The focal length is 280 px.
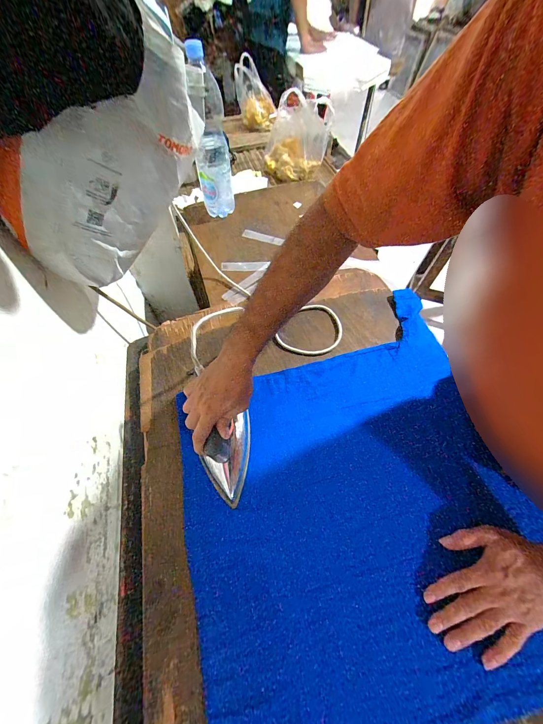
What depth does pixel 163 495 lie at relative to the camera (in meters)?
0.467

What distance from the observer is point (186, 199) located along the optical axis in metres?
0.886

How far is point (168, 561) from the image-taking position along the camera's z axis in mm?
416

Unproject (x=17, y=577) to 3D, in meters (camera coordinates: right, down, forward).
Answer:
(-0.252, 0.215, 0.278)

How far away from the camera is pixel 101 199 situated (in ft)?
1.159

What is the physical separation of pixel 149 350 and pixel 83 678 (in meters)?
0.497

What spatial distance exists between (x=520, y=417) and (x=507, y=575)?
0.226 metres

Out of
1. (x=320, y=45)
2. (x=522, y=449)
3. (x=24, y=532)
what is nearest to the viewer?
(x=24, y=532)

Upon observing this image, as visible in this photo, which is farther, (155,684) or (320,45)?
(320,45)

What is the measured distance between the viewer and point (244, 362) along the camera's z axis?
0.388 m

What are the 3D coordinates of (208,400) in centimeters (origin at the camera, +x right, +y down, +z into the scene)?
(-8.9, 5.4, 39.4)

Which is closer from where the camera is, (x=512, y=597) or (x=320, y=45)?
(x=512, y=597)

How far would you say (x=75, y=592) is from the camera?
346 millimetres

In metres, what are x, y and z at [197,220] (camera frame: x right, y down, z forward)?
(-0.218, -0.418, 0.830)

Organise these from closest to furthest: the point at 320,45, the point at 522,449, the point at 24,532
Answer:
the point at 24,532 → the point at 522,449 → the point at 320,45

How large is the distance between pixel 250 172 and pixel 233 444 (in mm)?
943

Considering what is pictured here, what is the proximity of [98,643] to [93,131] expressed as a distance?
614mm

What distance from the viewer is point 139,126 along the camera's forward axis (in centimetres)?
31.3

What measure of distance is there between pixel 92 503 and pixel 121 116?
500 mm

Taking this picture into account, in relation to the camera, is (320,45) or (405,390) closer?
(405,390)

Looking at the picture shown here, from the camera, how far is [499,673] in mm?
337

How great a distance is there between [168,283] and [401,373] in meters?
0.739

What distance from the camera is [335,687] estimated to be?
34.4cm
